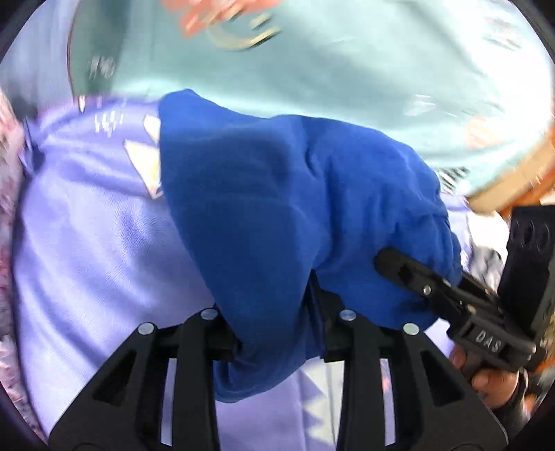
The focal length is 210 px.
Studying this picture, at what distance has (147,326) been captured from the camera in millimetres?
65

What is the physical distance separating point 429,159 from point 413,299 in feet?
1.038

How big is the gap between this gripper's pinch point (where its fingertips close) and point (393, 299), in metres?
0.082

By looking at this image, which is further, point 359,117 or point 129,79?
point 359,117

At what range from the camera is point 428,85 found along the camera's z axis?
0.172 metres

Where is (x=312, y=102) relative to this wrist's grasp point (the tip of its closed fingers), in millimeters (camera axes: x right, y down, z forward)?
(41, -172, 83)

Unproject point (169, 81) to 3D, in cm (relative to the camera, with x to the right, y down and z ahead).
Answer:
(-11.7, -15.4, 17.3)

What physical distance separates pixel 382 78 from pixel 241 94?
16.0cm

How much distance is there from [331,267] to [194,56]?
0.223m

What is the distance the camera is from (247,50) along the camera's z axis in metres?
0.150

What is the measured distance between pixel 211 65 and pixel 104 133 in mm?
125

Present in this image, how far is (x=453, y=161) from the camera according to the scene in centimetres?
32.8

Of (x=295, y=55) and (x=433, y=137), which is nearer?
(x=295, y=55)

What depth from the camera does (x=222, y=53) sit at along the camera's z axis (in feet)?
0.494

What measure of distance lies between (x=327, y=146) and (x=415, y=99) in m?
0.193

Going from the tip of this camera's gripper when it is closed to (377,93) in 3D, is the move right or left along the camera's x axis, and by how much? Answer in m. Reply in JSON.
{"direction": "right", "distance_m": 0.118}

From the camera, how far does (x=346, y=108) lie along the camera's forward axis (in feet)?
0.724

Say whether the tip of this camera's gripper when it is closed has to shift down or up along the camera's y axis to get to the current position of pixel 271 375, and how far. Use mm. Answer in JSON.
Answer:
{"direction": "down", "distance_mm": 41}

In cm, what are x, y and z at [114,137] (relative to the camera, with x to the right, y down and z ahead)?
(-15.9, -8.3, 15.2)

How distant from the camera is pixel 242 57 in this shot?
0.157 metres

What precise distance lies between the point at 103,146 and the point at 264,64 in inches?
6.88

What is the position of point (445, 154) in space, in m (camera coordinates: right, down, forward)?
(0.324, -0.130, 0.298)

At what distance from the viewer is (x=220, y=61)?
15.9 centimetres

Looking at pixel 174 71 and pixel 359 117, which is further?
pixel 359 117

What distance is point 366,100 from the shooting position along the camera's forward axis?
207mm
